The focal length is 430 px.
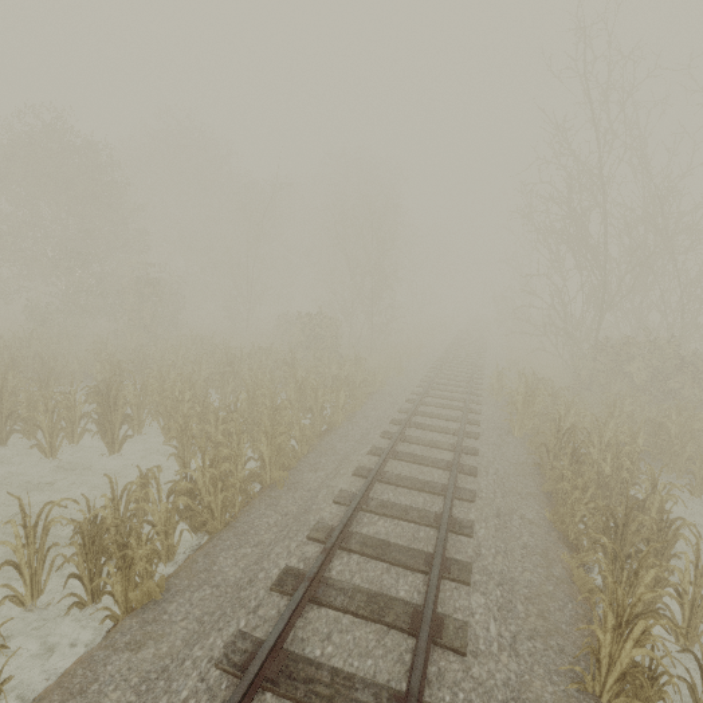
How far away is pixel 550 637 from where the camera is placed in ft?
18.6

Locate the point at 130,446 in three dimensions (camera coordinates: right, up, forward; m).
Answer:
(-6.13, -2.60, 11.74)

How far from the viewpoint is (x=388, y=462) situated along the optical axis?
33.1 ft

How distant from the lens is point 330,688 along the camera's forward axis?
14.6 feet

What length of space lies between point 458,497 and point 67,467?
30.1 feet

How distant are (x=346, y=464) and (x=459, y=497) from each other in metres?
2.52

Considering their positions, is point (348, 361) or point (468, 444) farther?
point (348, 361)

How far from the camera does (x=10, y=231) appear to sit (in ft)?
69.0

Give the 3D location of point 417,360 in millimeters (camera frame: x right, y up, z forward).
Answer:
(3637, -437, 24041)

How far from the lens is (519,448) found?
476 inches

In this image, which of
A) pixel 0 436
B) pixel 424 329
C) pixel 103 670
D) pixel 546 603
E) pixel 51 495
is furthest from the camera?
pixel 424 329

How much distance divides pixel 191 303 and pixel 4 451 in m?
25.2

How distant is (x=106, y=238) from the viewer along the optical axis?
24259 mm

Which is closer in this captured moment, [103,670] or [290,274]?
[103,670]

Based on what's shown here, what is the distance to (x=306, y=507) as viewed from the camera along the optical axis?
26.2ft

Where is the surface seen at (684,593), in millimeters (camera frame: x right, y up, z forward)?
(4589, -3329, 6310)

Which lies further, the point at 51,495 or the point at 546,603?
the point at 51,495

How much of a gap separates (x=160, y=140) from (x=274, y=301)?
16900mm

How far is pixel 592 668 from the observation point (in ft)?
17.0

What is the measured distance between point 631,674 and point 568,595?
1956mm

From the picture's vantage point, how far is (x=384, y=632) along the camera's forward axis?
5.29 metres

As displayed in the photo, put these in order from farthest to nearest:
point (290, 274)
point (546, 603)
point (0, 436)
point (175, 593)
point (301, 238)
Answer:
point (301, 238)
point (290, 274)
point (0, 436)
point (546, 603)
point (175, 593)
